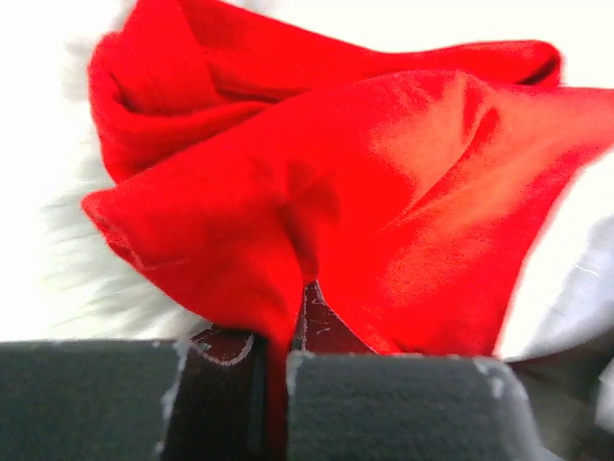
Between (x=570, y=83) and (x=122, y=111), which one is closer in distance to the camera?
(x=122, y=111)

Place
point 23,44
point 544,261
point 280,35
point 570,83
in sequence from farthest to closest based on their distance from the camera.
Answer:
point 544,261 → point 570,83 → point 280,35 → point 23,44

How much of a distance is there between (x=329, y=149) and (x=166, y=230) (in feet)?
0.170

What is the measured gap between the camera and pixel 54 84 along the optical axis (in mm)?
91

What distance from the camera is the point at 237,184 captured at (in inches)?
4.01

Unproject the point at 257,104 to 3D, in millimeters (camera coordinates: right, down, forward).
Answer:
(-14, -38, 111)

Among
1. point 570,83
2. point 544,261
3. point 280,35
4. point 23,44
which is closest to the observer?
point 23,44

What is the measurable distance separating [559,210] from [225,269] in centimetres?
25.8

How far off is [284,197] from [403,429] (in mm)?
90

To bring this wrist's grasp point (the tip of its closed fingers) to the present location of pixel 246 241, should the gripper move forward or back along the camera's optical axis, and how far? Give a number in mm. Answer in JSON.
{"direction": "back", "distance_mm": 41}

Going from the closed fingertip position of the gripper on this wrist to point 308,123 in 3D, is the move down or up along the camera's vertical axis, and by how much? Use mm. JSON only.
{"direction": "up", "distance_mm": 49}

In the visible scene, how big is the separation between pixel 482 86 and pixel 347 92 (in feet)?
0.183

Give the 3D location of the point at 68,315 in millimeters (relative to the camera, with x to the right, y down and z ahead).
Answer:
(-77, 27, 121)

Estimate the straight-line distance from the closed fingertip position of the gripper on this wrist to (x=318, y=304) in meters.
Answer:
0.046

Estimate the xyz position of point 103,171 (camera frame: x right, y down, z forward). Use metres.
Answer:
(-0.057, -0.017, 0.106)

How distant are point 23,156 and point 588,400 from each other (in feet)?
0.800

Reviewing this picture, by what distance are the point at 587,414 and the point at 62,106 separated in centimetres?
24.7

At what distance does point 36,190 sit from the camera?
3.93 inches

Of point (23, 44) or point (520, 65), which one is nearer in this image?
point (23, 44)

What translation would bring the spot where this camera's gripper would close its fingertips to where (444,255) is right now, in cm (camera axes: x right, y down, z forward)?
(7.9, -0.6, 4.7)

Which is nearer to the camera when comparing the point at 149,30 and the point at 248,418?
the point at 248,418

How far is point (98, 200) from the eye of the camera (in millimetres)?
96

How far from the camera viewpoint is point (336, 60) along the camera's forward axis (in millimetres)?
118

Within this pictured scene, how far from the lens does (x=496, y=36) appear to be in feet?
0.510

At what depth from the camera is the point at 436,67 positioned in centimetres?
13.8

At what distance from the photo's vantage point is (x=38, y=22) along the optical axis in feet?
0.277

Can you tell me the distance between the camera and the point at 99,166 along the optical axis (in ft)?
0.344
